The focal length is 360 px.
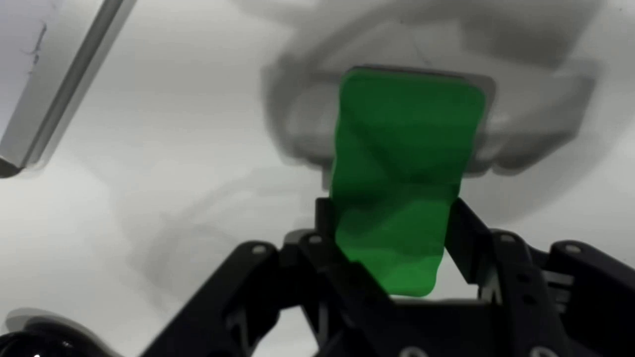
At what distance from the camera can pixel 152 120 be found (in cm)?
17.8

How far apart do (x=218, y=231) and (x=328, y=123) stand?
92 mm

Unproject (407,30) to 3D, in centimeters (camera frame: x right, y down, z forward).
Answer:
(3.6, -6.2, 15.1)

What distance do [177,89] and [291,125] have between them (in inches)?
2.18

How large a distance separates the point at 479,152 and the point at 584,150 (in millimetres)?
48

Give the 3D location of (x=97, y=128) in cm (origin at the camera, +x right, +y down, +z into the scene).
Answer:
(-11.1, -2.6, 18.2)

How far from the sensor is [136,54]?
0.16m

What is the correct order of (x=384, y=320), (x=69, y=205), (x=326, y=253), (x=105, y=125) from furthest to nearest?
(x=69, y=205), (x=105, y=125), (x=326, y=253), (x=384, y=320)

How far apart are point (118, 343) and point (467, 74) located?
0.29 metres

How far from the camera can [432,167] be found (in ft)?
0.49

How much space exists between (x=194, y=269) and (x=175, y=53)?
0.13 meters

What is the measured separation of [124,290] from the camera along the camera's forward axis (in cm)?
24.0

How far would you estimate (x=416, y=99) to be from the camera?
13.9 centimetres

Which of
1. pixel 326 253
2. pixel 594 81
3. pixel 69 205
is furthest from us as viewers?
pixel 69 205

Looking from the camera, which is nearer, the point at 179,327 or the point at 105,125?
the point at 179,327

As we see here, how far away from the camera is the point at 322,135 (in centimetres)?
17.7

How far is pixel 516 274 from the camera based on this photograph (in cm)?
9.8

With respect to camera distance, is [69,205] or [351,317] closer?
[351,317]

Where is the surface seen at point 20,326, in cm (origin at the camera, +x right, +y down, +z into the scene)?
(-21.9, 10.7, 26.6)

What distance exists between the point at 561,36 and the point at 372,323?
0.469 feet

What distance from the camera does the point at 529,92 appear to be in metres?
0.16

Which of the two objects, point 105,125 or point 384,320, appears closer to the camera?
point 384,320

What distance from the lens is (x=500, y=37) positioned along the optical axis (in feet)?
0.49
